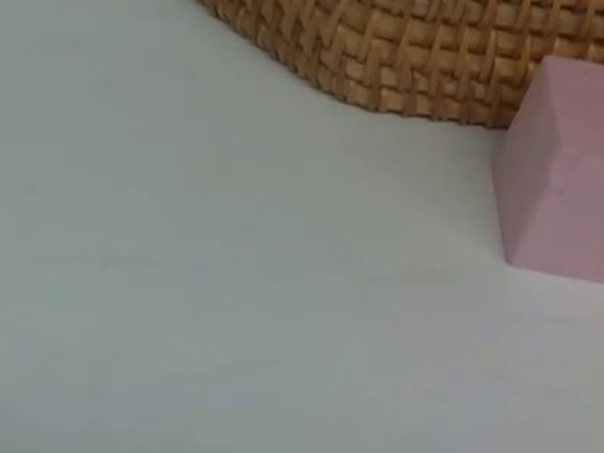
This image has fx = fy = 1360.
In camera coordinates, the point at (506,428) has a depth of 10.9 inches.
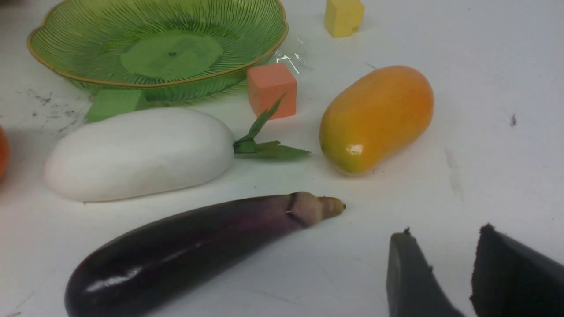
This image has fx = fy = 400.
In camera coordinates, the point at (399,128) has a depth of 11.2 inches.
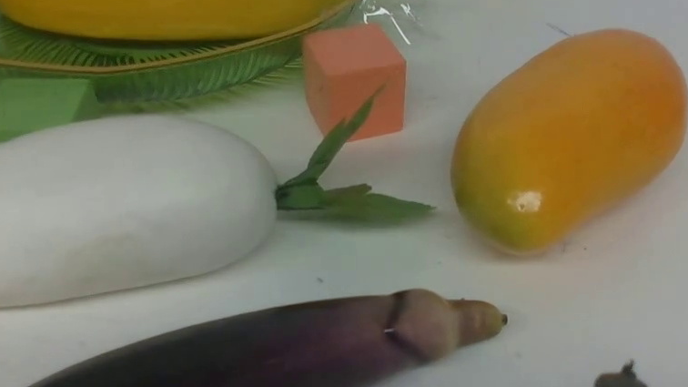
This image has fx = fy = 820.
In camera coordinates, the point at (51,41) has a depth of 16.3 inches.
